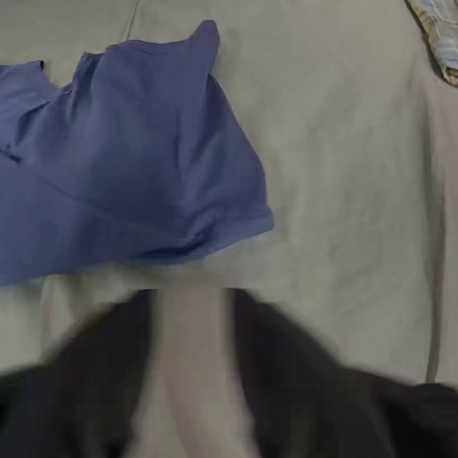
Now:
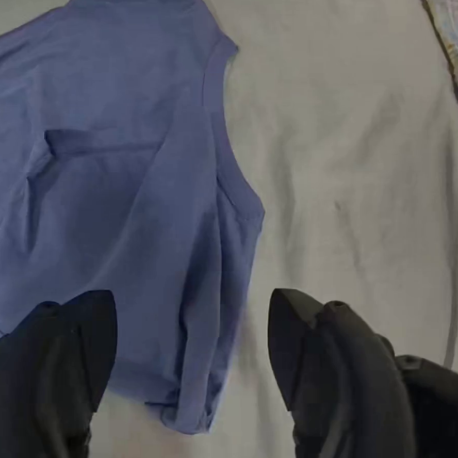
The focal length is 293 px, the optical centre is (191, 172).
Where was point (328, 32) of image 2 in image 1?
[277, 18]
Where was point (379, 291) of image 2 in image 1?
[330, 314]
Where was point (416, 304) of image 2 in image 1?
[382, 327]
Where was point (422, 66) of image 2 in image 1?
[388, 40]
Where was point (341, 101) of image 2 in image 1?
[287, 91]
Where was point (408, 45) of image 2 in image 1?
[372, 20]
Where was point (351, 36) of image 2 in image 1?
[304, 20]
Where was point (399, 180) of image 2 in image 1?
[358, 174]
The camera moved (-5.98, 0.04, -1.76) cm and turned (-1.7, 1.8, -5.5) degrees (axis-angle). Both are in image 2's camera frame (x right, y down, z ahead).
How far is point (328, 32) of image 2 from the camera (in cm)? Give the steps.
Match in image 1: (277, 18)
Lens distortion: too large to triangulate
Depth by eye: about 29.1 cm
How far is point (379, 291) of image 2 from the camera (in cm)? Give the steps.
Match in image 1: (330, 314)
Lens distortion: too large to triangulate
Depth by eye: about 15.3 cm
